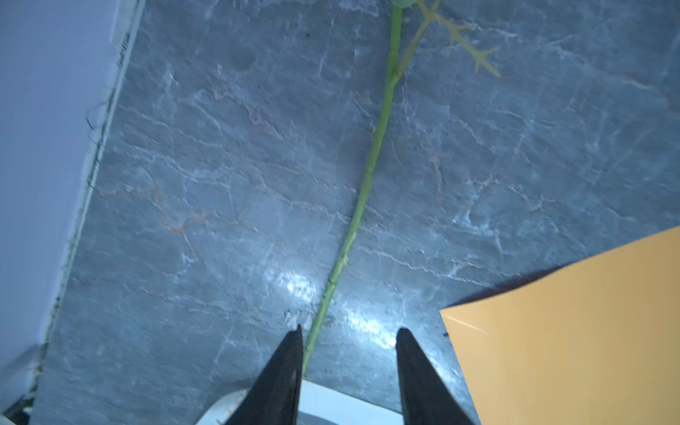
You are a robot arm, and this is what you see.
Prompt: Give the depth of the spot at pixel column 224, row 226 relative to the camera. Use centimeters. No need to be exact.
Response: 15

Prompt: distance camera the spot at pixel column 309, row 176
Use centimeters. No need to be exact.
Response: 14

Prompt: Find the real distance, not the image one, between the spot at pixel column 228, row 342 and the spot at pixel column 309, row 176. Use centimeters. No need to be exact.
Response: 12

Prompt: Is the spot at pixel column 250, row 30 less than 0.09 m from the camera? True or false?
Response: false

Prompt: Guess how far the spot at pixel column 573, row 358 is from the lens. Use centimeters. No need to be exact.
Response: 15

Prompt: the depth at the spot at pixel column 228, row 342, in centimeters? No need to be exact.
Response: 17

